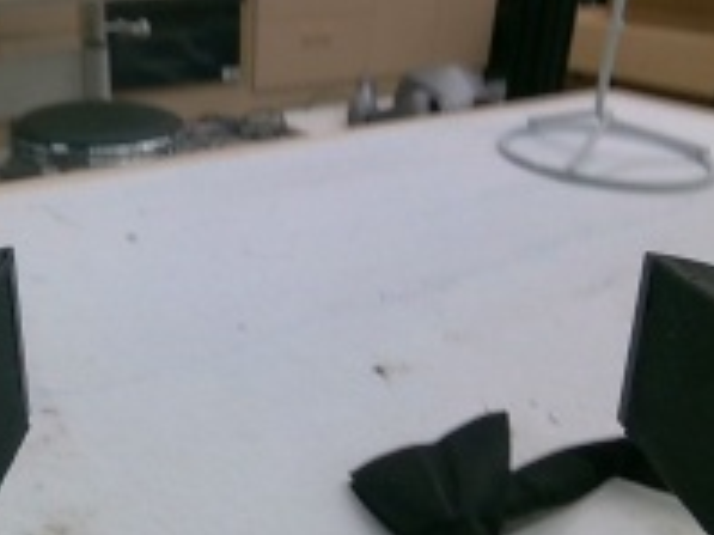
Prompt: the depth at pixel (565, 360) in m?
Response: 0.302

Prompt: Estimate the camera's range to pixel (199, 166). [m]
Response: 0.475

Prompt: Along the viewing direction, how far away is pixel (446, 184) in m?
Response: 0.475

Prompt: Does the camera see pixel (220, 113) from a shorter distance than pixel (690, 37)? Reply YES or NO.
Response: NO.

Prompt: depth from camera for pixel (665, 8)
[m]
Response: 2.228

